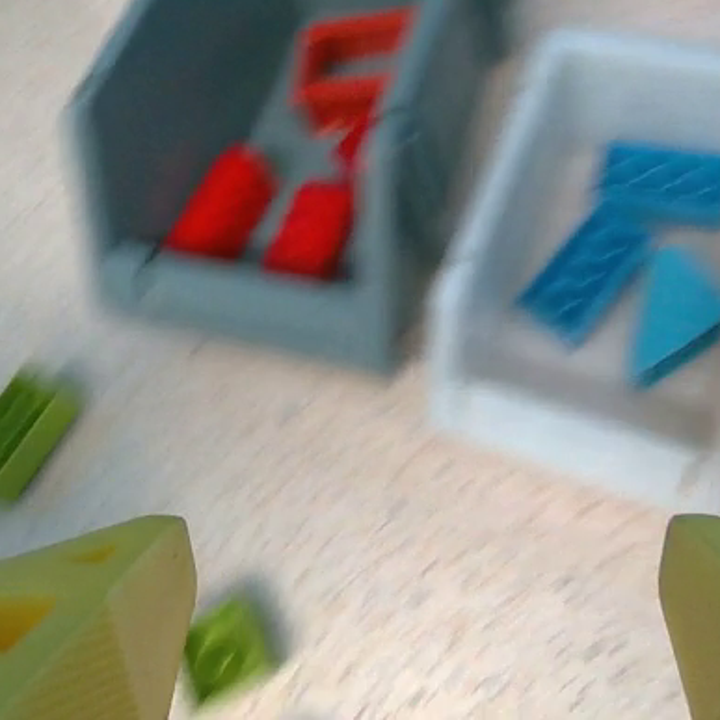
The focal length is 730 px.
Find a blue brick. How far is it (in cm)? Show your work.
Location: (655, 181)
Edge pixels: (663, 221), (674, 147)
Apparent size = sqrt((674 - 663)^2 + (221 - 147)^2) = 75 px
True size ≈ 3.6 cm
Distance = focal length * true size / apparent size = 730 * 3.6 / 75 = 35.0 cm
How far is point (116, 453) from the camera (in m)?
0.361
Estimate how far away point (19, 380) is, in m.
0.366
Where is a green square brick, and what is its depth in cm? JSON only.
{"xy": [229, 653], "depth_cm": 28.7}
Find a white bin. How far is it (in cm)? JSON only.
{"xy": [666, 445], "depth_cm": 26.6}
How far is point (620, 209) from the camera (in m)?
0.338
